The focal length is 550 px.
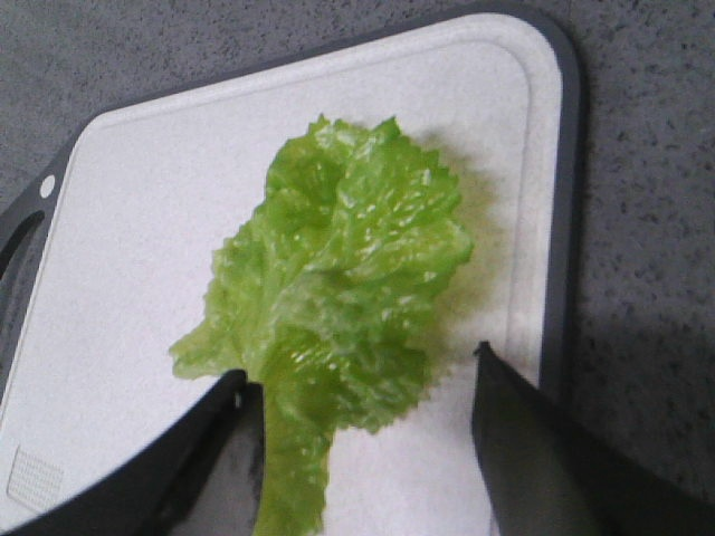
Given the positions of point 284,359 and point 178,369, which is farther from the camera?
point 178,369

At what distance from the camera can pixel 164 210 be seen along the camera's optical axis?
275 mm

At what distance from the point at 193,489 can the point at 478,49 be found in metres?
0.170

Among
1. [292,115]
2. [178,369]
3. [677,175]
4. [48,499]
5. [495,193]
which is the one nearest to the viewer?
[677,175]

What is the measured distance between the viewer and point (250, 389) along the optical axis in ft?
0.348

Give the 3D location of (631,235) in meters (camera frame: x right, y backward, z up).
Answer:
(0.078, -0.156, 0.006)

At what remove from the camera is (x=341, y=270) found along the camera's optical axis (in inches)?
6.80

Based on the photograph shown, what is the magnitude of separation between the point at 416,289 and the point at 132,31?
30.0cm

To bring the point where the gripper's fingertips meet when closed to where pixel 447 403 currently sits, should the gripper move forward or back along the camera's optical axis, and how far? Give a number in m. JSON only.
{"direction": "forward", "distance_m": 0.048}

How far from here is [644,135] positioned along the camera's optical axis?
0.162m

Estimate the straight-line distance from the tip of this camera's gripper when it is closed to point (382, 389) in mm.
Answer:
57

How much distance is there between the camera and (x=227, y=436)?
0.092m

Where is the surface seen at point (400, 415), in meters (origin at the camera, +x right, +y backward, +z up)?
(0.015, -0.173, -0.050)

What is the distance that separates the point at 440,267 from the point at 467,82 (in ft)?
0.240

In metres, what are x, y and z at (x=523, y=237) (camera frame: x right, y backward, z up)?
(0.051, -0.165, 0.005)

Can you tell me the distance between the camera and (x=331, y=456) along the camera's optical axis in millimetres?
183

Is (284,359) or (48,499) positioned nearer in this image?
(284,359)

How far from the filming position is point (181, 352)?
219 mm

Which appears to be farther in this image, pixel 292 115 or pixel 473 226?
pixel 292 115

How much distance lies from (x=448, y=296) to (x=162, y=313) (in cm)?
14.4

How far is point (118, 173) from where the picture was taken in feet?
1.010

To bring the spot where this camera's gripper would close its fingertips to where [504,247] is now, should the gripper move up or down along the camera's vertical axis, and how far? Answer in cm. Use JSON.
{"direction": "up", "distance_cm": 3.4}

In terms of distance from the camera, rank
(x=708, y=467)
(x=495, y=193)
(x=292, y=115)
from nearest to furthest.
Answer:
(x=708, y=467) → (x=495, y=193) → (x=292, y=115)

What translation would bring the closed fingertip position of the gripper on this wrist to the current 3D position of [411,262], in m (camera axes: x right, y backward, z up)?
(0.014, -0.045, 0.030)

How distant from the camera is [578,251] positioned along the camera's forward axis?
16.3 centimetres

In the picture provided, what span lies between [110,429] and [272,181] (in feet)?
0.460

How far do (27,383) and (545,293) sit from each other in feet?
0.926
